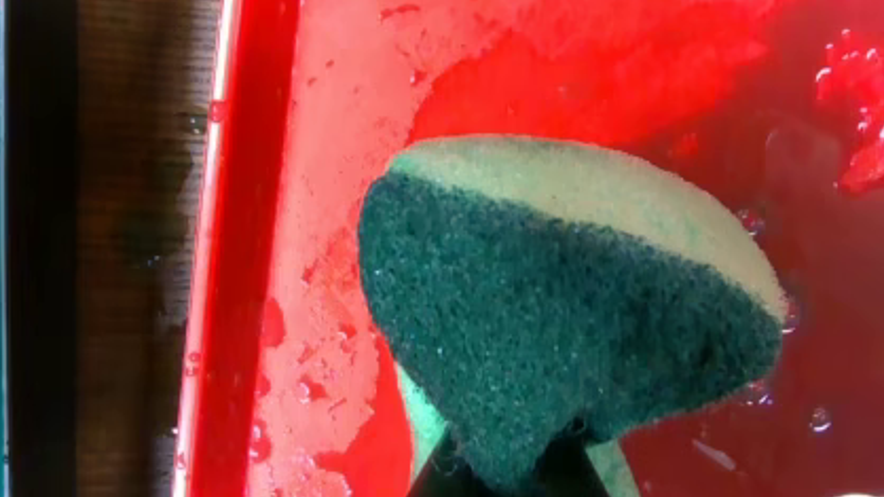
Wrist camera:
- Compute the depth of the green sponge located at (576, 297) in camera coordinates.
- It's 8.1 cm away.
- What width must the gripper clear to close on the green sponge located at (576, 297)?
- Looks like 4.9 cm.
